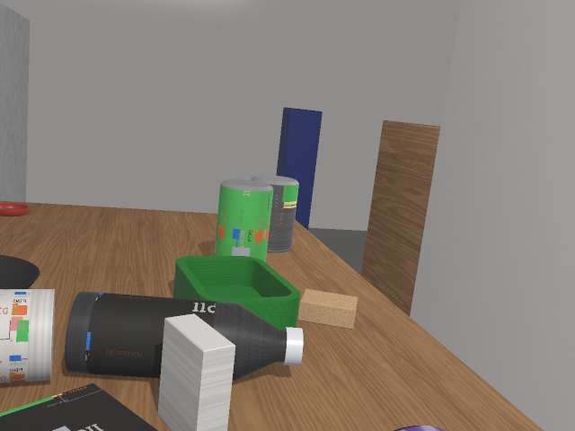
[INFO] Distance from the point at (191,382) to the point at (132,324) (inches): 3
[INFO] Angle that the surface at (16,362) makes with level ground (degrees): 80
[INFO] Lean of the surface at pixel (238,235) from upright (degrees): 0
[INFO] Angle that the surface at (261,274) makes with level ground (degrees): 89
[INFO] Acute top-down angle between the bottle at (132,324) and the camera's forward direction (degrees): 84
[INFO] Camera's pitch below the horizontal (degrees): 11
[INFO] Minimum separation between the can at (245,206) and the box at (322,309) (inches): 3
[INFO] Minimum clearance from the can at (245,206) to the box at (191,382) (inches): 11
